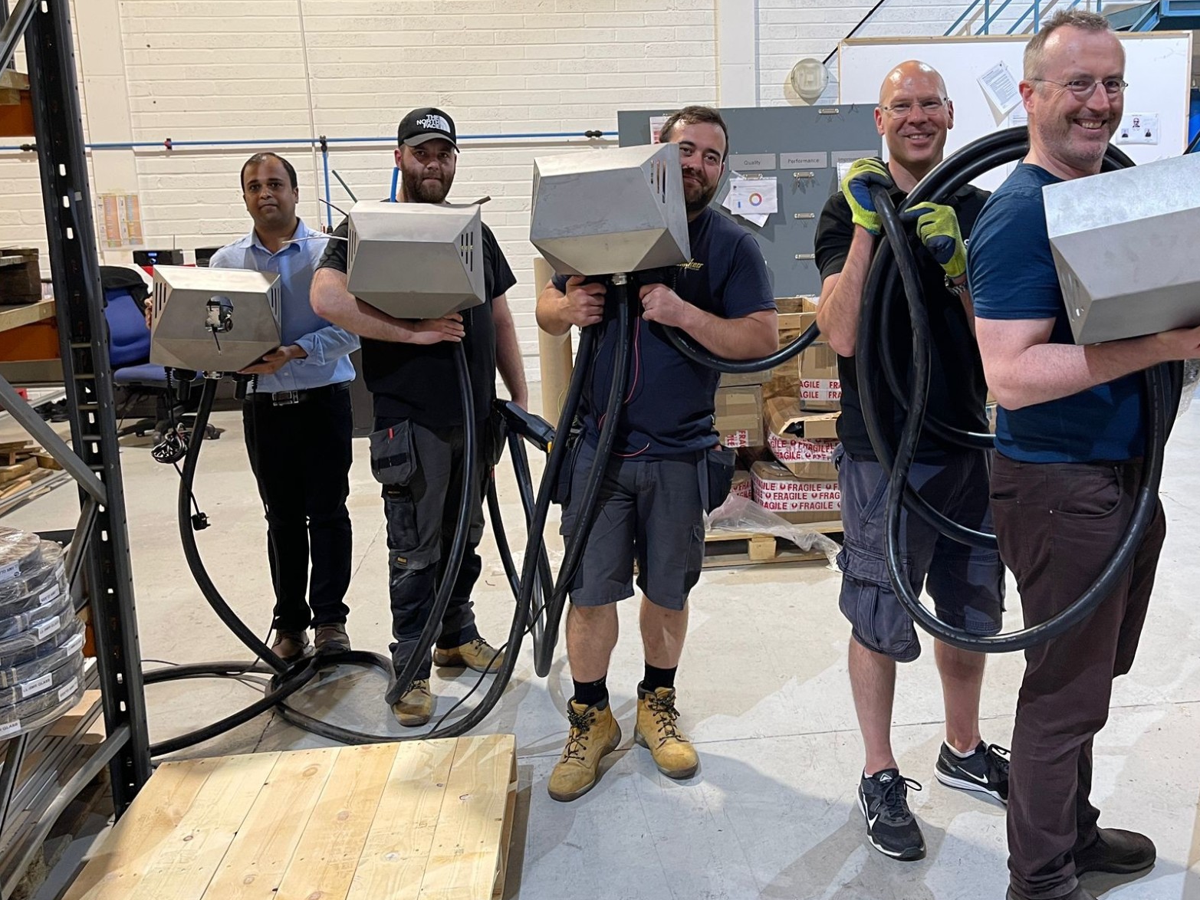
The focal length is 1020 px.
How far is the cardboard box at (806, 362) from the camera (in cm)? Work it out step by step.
Endpoints: (814, 296), (815, 402)
Actual size ≈ 41.3 cm
Size in pixels = √((815 - 814)² + (402 - 296)²) = 106 px
Depth = focal length · actual size / size in pixels = 1020 · 41.3 / 106 = 397.4 cm
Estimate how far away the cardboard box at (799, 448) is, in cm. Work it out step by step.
Endpoints: (796, 398), (796, 476)
Actual size ≈ 29.0 cm
Size in pixels = 476 - 398 = 78 px
Depth = focal length · actual size / size in pixels = 1020 · 29.0 / 78 = 379.2 cm
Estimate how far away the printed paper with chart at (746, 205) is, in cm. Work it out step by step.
Endpoints: (721, 203), (778, 203)
Actual size ≈ 28.6 cm
Size in pixels = 778 - 721 = 57 px
Depth = focal length · actual size / size in pixels = 1020 · 28.6 / 57 = 511.8 cm
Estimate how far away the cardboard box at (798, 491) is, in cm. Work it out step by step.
Endpoints: (752, 485), (839, 504)
Actual size ≈ 33.6 cm
Size in pixels = √((839 - 752)² + (504 - 485)²) = 89 px
Depth = focal length · actual size / size in pixels = 1020 · 33.6 / 89 = 385.1 cm
